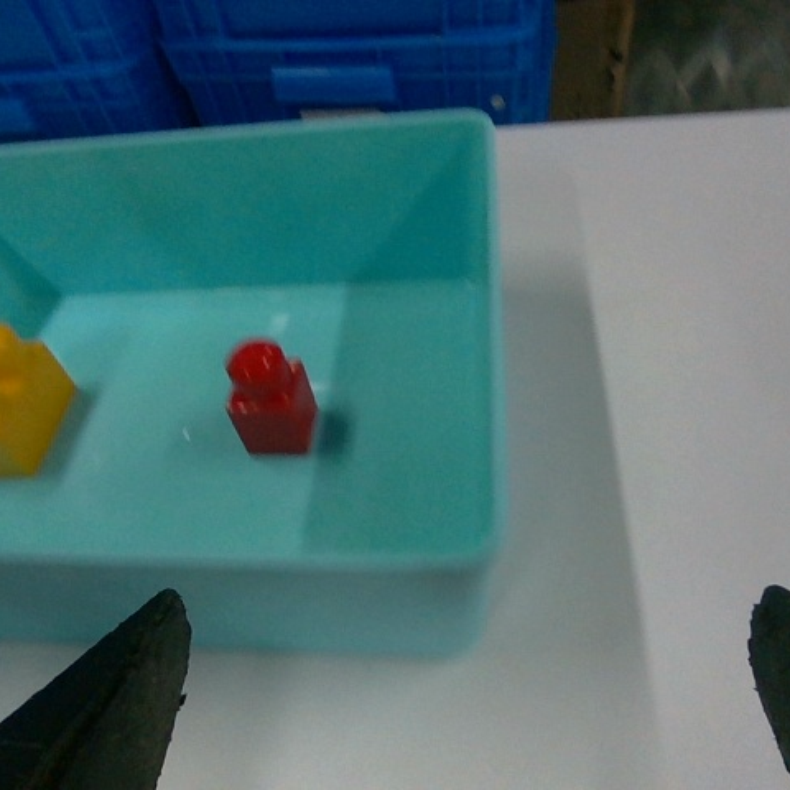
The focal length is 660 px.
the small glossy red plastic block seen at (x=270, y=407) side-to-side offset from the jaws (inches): left 3
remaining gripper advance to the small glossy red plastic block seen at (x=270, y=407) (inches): 7
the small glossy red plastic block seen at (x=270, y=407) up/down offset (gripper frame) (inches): down 3
